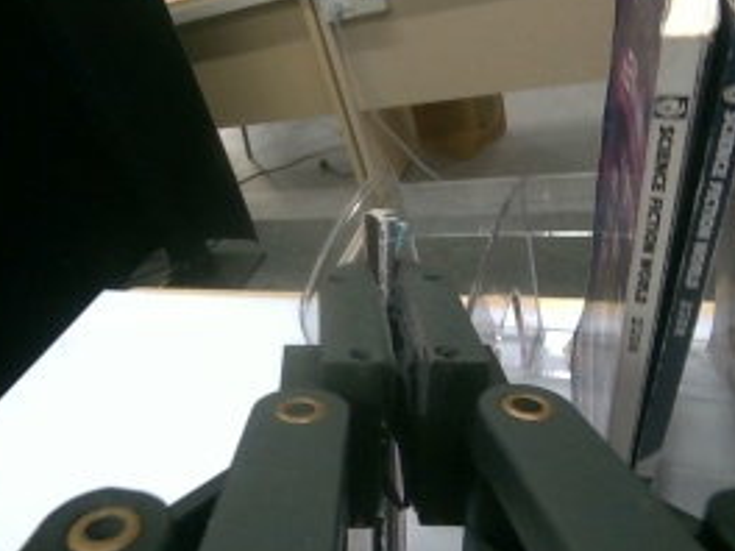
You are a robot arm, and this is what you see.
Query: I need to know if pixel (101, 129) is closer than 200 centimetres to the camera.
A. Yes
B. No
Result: A
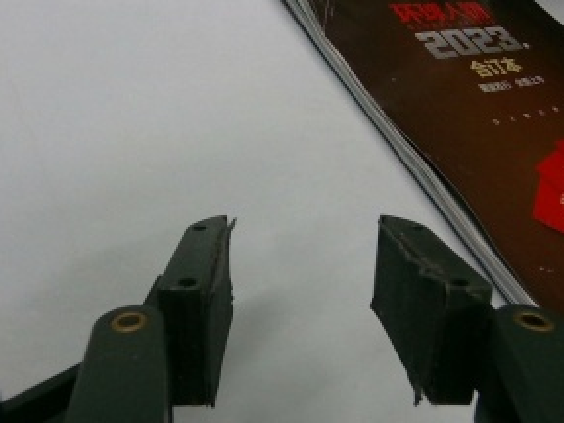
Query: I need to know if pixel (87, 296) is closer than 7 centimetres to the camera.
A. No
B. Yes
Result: A
